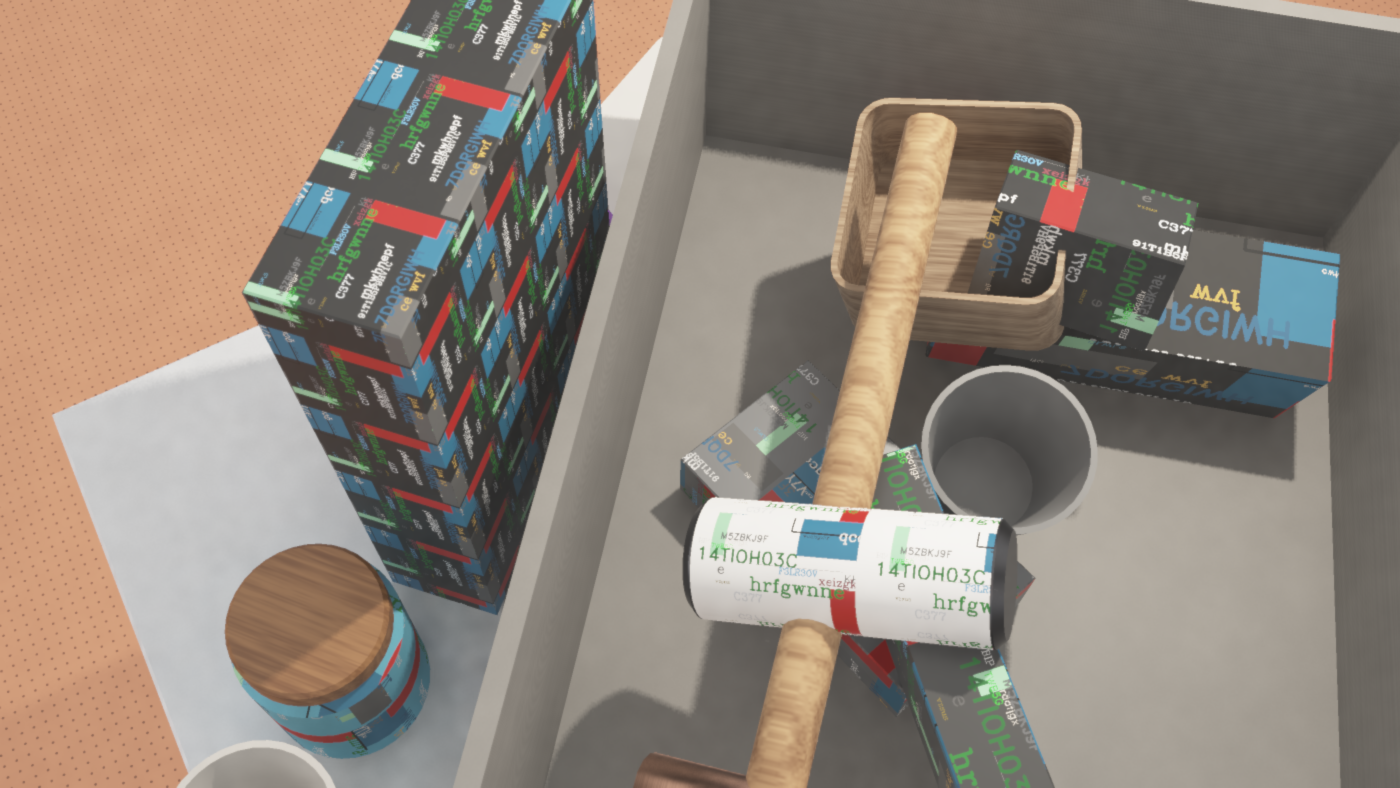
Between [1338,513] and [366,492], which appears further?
[1338,513]

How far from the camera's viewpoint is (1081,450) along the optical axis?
0.617 meters

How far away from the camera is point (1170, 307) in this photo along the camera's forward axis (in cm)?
69.4

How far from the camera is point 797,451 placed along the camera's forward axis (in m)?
0.694

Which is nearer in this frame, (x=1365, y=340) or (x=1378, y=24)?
(x=1378, y=24)

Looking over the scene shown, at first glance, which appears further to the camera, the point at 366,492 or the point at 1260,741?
the point at 1260,741

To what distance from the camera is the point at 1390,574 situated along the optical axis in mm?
643

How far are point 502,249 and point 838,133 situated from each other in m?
0.346

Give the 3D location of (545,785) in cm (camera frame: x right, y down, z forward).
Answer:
(-7.5, 18.9, 64.9)

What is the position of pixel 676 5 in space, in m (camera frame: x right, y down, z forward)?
(-0.012, -0.193, 0.667)

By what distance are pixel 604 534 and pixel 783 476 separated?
9.9 cm

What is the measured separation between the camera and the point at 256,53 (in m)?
1.666

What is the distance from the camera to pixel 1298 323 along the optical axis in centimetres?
69.0

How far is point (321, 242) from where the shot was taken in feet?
1.522

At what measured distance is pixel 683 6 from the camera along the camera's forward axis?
0.667m

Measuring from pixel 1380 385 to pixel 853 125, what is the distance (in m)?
0.324

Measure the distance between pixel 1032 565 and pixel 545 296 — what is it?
297 millimetres
